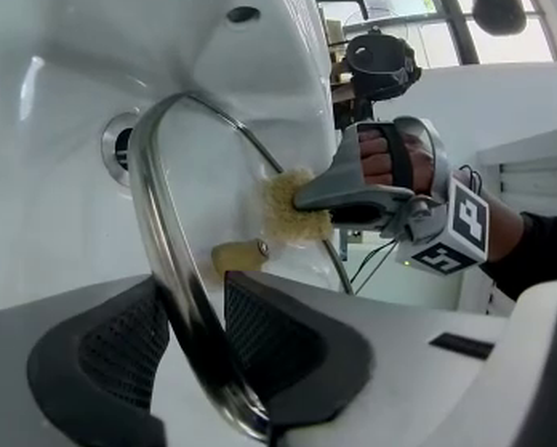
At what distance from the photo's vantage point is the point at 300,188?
25.7 cm

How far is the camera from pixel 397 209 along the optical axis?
0.240 meters

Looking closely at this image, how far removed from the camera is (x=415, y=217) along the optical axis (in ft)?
0.737

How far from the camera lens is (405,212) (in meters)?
0.230

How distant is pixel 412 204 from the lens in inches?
8.63

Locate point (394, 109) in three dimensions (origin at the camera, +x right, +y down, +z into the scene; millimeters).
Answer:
(1722, -1474, 3238)

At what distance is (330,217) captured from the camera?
26.4cm

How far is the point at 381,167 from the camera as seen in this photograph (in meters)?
0.226

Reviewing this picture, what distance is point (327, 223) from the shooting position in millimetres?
258

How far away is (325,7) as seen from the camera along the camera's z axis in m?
3.270

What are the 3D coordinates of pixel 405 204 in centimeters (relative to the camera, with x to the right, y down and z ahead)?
(11.6, -1.3, 22.7)

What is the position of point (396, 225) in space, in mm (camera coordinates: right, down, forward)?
(120, 5, 257)
